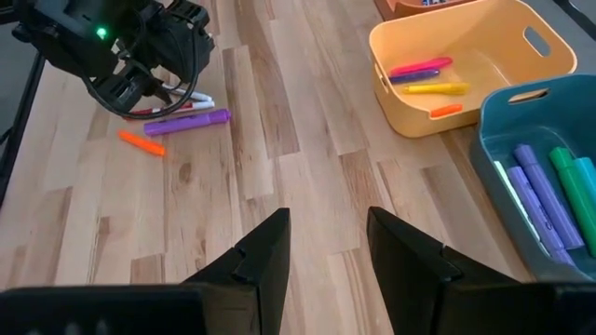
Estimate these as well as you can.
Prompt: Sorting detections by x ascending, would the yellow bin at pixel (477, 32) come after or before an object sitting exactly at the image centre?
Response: After.

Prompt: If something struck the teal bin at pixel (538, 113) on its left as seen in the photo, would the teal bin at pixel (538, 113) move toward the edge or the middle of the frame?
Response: The edge.

